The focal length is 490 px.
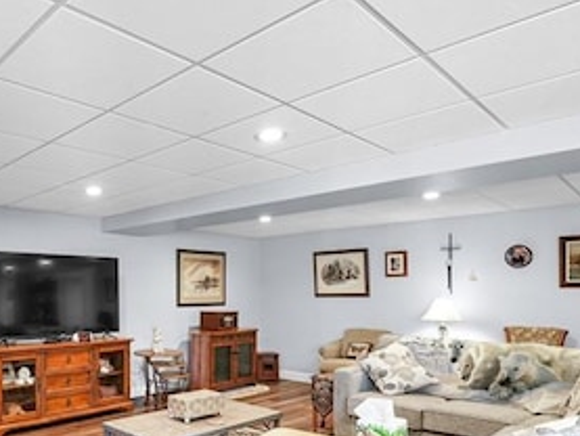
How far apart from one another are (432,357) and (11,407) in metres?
4.02

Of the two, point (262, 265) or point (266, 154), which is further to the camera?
point (262, 265)

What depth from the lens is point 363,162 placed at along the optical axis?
3801mm

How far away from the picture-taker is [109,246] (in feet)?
18.7

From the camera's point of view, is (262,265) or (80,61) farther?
(262,265)

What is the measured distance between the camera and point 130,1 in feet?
5.24

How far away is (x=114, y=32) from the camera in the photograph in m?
1.75

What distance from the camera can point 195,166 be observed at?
11.8 ft

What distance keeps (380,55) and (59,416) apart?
165 inches

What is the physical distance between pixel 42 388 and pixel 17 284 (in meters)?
1.09

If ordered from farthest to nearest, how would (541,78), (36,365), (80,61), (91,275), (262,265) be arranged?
(262,265), (91,275), (36,365), (541,78), (80,61)

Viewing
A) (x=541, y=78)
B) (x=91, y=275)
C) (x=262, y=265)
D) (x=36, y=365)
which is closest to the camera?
(x=541, y=78)

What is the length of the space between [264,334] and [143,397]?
2.78 meters

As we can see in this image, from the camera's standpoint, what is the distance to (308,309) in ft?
25.6

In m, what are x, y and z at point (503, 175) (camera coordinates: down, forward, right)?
(-0.21, 3.58, 1.21)

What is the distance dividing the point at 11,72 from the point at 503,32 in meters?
1.86

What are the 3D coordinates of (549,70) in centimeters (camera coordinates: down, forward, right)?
(-57, 253, 99)

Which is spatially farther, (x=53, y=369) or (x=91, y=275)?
(x=91, y=275)

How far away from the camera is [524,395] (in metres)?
4.45

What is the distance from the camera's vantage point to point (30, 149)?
289cm

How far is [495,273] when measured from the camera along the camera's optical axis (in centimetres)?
669

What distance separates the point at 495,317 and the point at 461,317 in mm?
350

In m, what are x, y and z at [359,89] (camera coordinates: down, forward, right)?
(-0.56, 2.52, 0.25)
